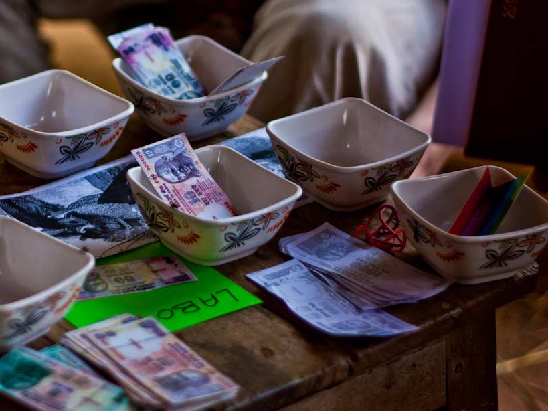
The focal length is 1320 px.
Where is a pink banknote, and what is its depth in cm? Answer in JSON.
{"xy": [183, 179], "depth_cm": 92.7}
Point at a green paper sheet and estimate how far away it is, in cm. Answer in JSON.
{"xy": [166, 298], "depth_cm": 85.9}
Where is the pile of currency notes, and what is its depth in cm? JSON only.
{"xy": [344, 284], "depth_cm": 87.1}
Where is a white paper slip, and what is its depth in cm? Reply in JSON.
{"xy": [324, 303], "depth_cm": 85.0}
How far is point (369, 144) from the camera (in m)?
1.012
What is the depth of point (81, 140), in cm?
97.6
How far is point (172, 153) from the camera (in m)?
0.935
